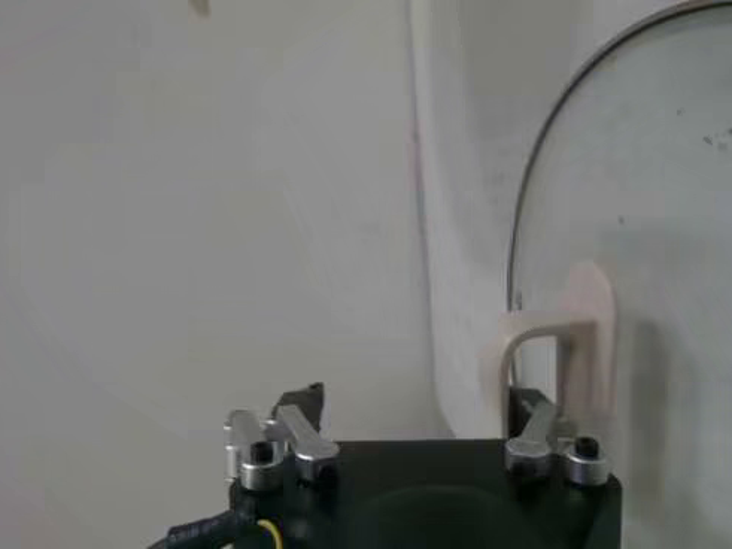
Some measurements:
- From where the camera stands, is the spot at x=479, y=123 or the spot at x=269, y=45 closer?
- the spot at x=479, y=123
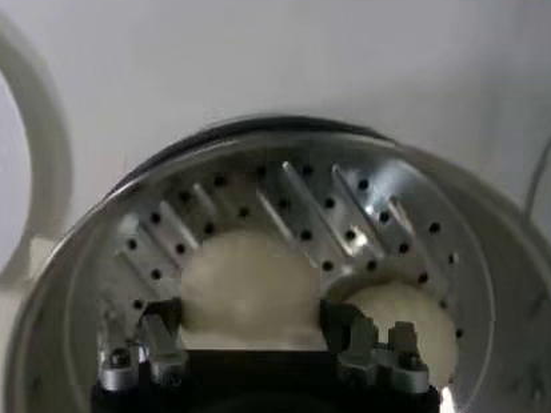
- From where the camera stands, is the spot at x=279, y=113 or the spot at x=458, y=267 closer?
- the spot at x=458, y=267
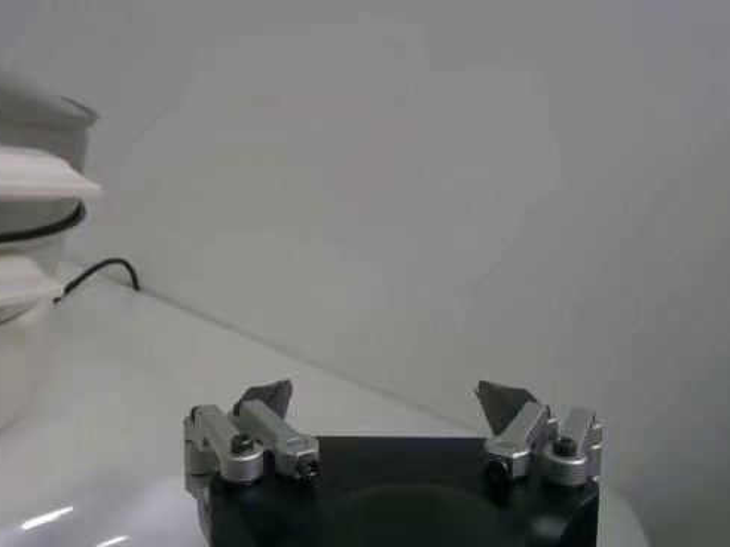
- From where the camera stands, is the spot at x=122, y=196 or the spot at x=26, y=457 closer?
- the spot at x=26, y=457
